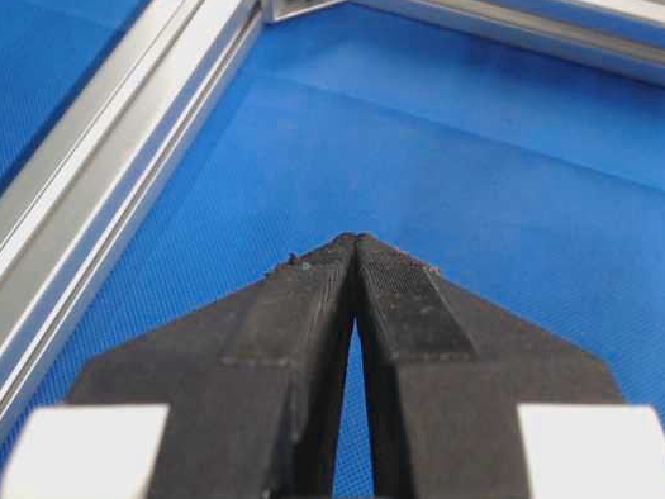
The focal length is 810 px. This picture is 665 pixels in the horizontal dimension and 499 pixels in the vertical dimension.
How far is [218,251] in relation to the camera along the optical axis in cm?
25.0

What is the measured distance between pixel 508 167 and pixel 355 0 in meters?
0.09

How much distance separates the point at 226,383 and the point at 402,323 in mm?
26

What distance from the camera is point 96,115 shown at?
9.63 inches

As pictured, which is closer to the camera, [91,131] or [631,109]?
[91,131]

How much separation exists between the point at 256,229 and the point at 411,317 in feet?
0.54

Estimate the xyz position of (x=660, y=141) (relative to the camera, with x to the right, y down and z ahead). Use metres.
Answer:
(0.114, -0.038, 0.278)

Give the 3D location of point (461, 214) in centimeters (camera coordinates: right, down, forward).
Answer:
(4.2, -1.1, 26.0)

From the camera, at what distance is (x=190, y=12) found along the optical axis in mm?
275

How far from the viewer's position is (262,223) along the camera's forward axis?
25.6cm

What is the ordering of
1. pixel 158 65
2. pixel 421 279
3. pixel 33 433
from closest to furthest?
1. pixel 33 433
2. pixel 421 279
3. pixel 158 65

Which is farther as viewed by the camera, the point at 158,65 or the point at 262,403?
the point at 158,65

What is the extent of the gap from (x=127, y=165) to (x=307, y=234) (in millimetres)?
59

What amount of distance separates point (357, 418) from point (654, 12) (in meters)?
0.17

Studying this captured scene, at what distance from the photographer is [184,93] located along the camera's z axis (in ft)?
0.84

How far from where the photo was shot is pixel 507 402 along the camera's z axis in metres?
0.07

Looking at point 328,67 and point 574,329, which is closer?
point 574,329

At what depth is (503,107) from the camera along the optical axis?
285 millimetres

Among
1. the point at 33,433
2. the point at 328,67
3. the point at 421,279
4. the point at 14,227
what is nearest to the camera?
the point at 33,433

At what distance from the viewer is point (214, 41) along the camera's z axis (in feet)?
0.87

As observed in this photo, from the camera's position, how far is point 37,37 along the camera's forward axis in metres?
0.30

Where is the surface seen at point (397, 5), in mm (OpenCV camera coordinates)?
(25, -93, 303)

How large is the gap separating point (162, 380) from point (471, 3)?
9.92 inches
